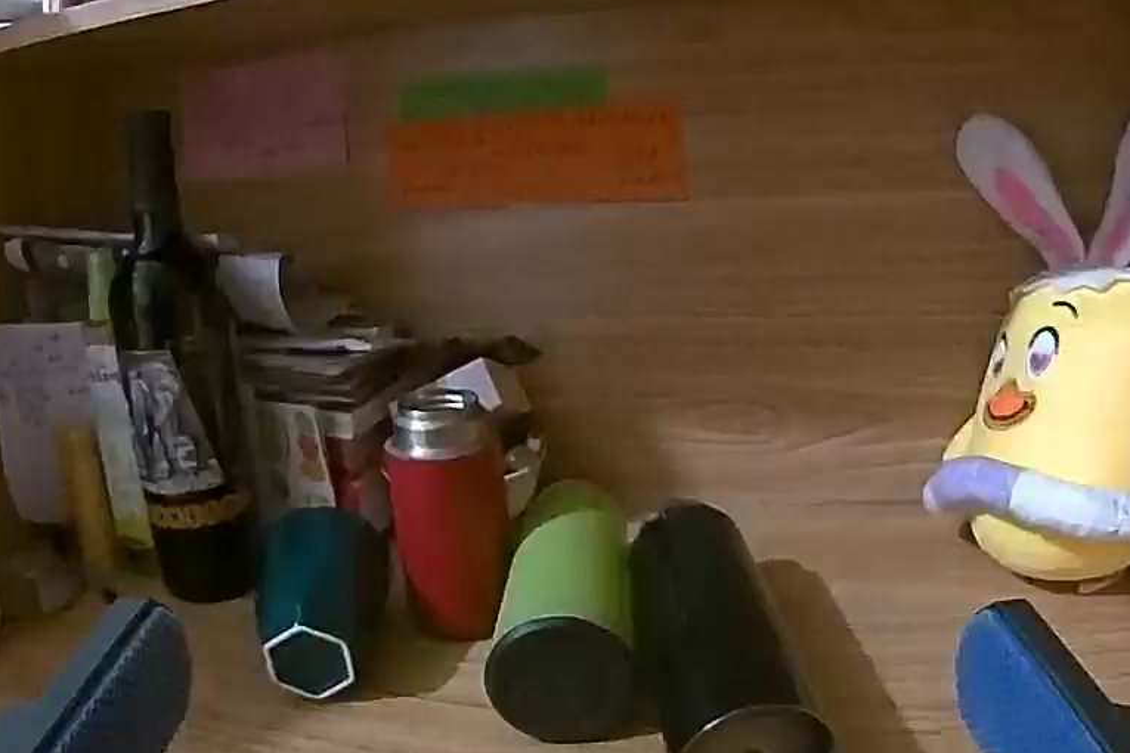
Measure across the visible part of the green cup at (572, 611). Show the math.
Real size ≈ 5.7 cm
Opposite edges: (498, 617), (629, 607)
Apparent size = √((629 − 498)² + (617 − 607)²) = 131 px
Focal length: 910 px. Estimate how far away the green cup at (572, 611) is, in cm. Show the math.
Distance = focal length × real size ÷ apparent size = 910 × 5.7 ÷ 131 = 39.6 cm
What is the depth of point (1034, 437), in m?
0.423
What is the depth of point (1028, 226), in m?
0.501
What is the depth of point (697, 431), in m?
0.617
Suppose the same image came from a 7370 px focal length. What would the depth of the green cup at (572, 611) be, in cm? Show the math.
Distance = focal length × real size ÷ apparent size = 7370 × 5.7 ÷ 131 = 320.7 cm
